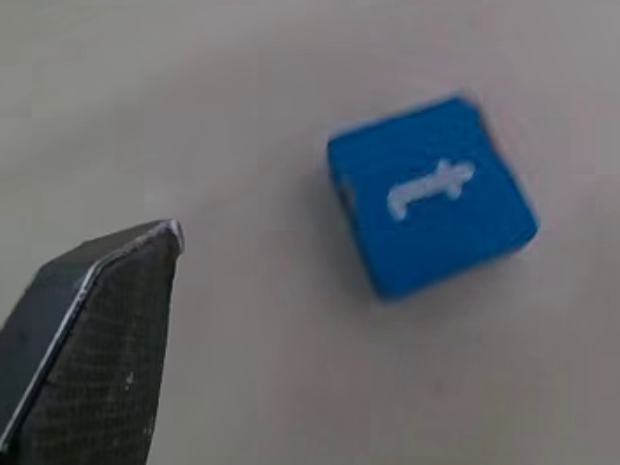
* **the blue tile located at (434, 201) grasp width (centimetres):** 3.0
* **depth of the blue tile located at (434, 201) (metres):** 0.123
